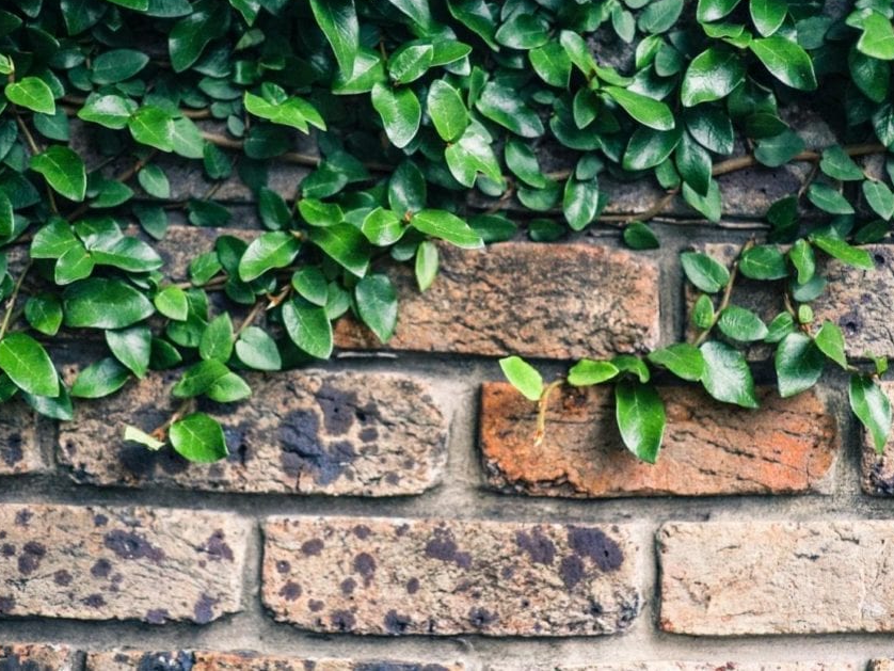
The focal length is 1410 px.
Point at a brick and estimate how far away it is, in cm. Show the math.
Location: (276, 437)
Edge pixels: (59, 444), (446, 434)
Apparent size = sqrt((446 - 59)^2 + (444 - 434)^2) = 387 px
Real size ≈ 22.4 cm
Depth = focal length * real size / apparent size = 1410 * 22.4 / 387 = 81.6 cm
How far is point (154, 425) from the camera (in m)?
0.82
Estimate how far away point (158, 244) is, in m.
0.82
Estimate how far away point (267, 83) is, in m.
0.81
